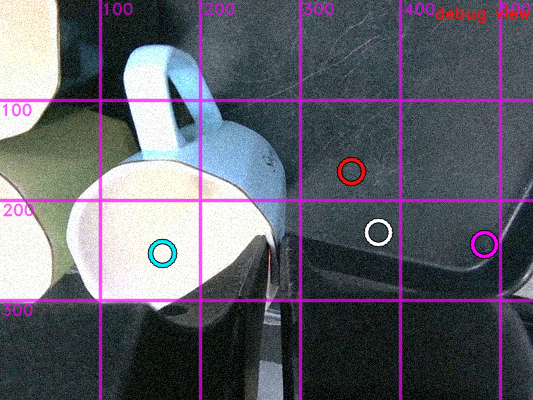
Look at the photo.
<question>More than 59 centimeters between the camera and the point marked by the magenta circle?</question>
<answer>No.</answer>
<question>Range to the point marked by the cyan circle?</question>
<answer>18.6 centimeters.</answer>
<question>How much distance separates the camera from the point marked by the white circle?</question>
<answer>25.3 centimeters.</answer>
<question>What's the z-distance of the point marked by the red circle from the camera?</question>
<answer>23.6 centimeters.</answer>
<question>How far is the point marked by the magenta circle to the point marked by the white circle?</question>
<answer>7.6 centimeters.</answer>
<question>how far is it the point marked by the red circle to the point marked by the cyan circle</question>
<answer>12.8 centimeters.</answer>
